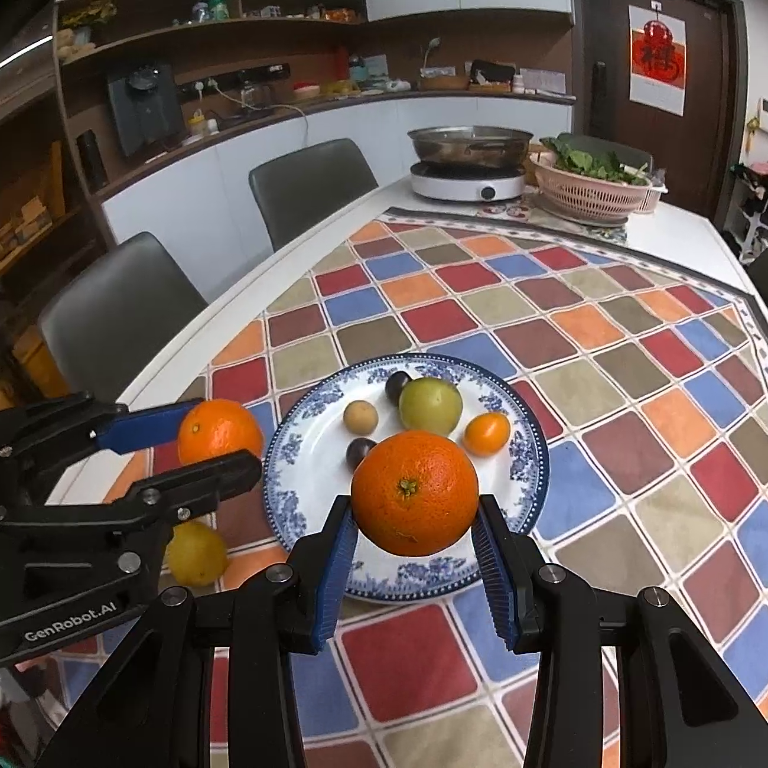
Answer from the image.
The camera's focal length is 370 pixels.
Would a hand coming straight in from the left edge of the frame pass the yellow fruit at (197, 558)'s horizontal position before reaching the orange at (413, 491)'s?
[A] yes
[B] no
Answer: A
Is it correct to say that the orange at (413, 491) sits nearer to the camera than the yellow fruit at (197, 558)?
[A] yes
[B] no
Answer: A
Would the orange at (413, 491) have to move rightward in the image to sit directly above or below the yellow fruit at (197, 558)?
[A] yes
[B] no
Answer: B
